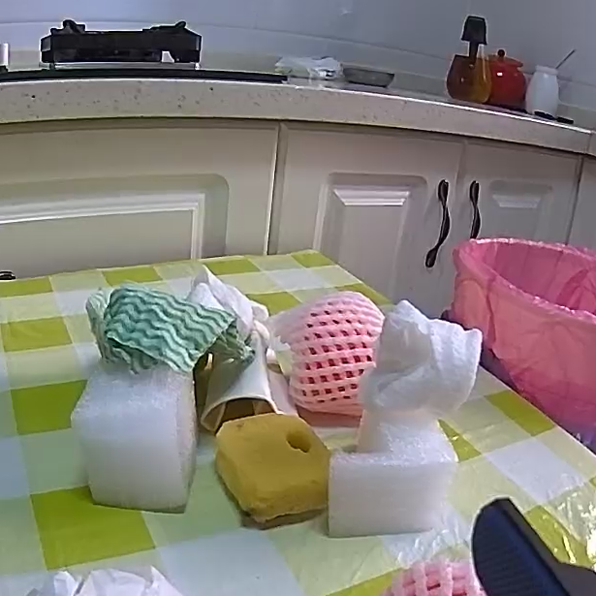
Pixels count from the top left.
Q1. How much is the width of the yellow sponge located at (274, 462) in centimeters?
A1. 5.9cm

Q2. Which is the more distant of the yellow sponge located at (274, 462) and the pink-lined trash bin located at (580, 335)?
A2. the pink-lined trash bin

